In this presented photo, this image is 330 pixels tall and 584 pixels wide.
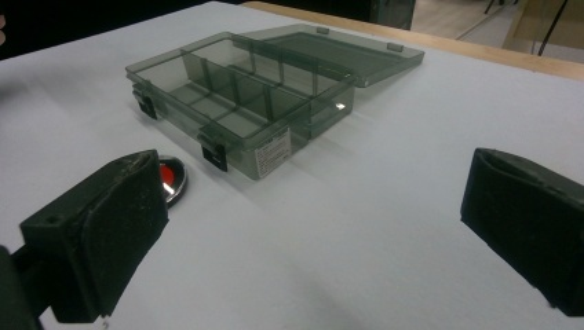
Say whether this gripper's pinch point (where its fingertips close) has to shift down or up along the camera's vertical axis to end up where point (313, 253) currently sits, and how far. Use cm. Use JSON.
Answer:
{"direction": "down", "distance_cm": 4.7}

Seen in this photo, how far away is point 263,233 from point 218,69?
0.185 metres

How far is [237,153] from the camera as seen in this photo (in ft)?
0.704

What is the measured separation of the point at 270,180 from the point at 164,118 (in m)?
0.148

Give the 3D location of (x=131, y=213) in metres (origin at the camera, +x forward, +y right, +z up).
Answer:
(0.071, -0.038, -0.012)

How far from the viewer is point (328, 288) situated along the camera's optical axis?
16.2cm

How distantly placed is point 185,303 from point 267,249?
0.176ft

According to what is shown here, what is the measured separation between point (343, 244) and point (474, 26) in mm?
2678

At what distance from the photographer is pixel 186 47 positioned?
1.119ft

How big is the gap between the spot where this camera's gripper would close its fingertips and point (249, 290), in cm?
8.8

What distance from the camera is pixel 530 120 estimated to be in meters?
0.253

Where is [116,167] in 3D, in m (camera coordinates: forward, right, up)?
(0.074, -0.043, -0.001)

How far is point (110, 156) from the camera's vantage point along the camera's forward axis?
26.4 centimetres

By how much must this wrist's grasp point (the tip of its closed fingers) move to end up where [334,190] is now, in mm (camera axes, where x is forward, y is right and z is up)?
(103, 22, -12)

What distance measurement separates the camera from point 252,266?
6.92 inches

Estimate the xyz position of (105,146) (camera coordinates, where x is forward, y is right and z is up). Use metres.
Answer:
(0.276, -0.172, 0.017)

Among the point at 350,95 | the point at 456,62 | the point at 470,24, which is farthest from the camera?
the point at 470,24

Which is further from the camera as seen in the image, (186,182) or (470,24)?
(470,24)

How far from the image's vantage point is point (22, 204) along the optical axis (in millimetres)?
227

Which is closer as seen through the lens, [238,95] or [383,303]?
[383,303]

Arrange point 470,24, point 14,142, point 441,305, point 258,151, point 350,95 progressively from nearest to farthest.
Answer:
point 441,305, point 258,151, point 350,95, point 14,142, point 470,24

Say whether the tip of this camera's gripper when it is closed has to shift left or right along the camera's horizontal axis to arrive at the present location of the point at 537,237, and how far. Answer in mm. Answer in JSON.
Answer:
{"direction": "right", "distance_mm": 41}

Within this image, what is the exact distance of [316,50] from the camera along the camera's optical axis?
1.328 ft

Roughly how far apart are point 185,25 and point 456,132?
50.8 centimetres

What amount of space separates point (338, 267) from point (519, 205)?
121 mm

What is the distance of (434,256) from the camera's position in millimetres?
168

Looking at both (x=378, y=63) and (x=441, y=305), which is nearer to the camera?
(x=441, y=305)
